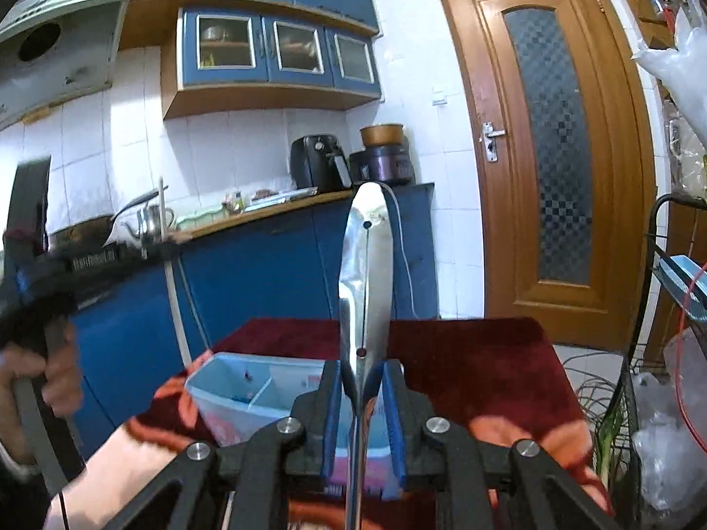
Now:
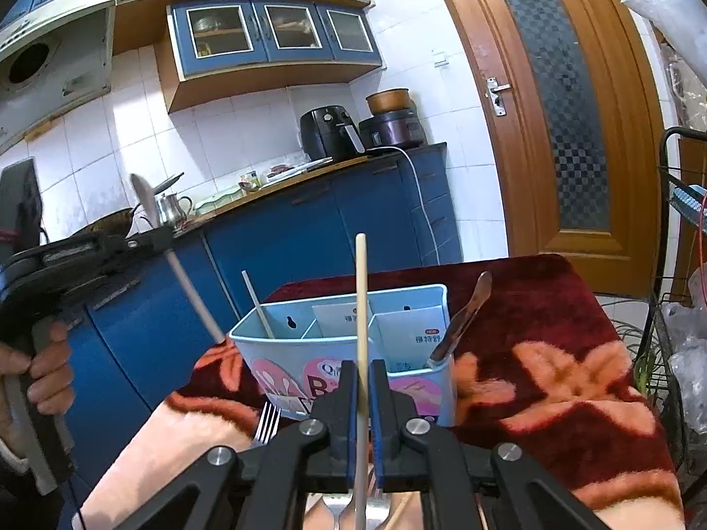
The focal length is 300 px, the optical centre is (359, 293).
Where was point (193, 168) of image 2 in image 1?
[179, 180]
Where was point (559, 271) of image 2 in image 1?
[529, 339]
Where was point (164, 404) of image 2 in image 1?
[122, 428]
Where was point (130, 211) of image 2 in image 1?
[112, 217]
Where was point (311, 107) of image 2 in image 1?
[304, 134]
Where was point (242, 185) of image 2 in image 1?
[225, 205]
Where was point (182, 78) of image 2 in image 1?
[180, 86]
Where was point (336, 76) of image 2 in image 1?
[333, 103]
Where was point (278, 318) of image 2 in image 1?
[236, 369]
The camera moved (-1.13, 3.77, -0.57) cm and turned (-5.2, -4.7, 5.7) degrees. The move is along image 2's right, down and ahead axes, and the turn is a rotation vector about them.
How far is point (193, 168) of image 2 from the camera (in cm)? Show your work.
Match in image 1: (179, 180)
Lens distortion: too large to triangulate
Depth by eye ≈ 105.8 cm
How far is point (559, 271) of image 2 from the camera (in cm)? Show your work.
Match in image 1: (529, 339)
Lens distortion: too large to triangulate
Depth by eye ≈ 37.4 cm
